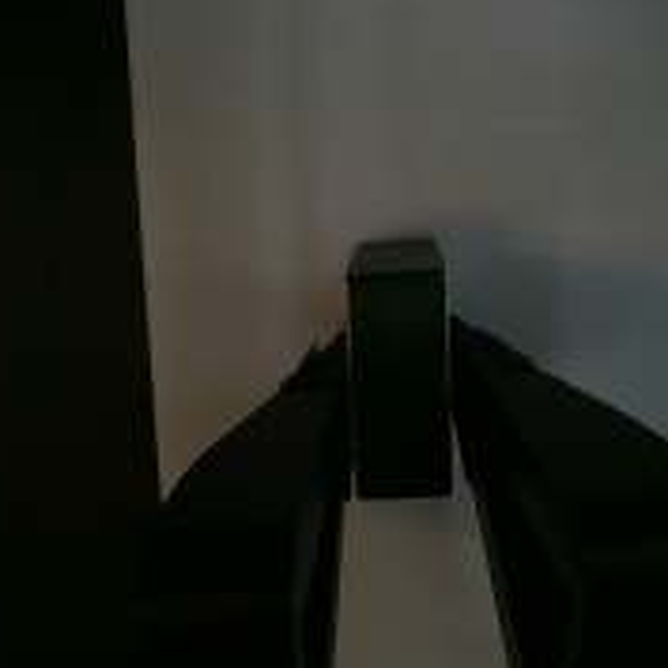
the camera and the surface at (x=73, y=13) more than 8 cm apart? yes
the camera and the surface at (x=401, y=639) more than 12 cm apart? yes
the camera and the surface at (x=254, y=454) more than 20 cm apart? no
